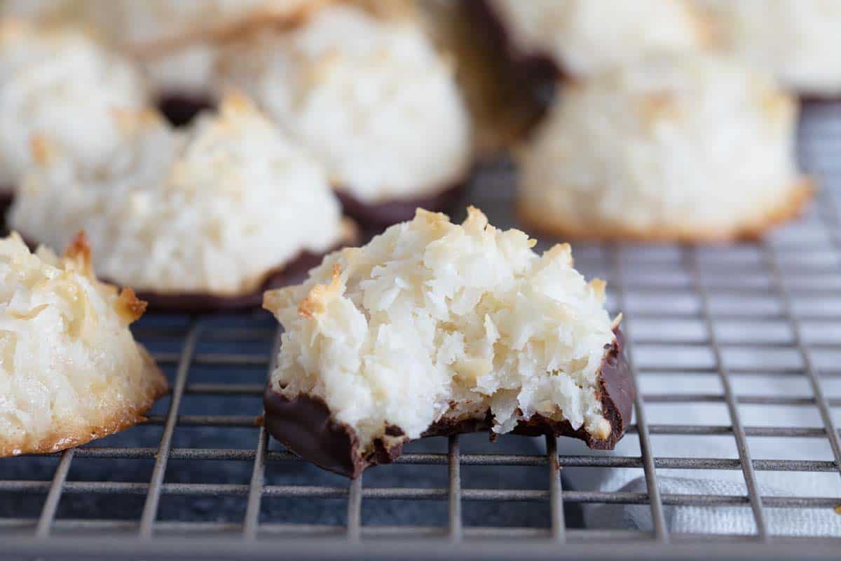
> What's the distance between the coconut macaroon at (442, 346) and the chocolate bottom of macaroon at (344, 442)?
Roughly 2 cm
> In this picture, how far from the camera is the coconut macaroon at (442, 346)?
Roughly 21 cm
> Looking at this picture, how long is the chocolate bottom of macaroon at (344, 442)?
Roughly 5 cm
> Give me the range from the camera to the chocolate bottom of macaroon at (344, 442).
Roughly 20 cm
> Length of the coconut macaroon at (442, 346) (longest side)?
Roughly 5 cm
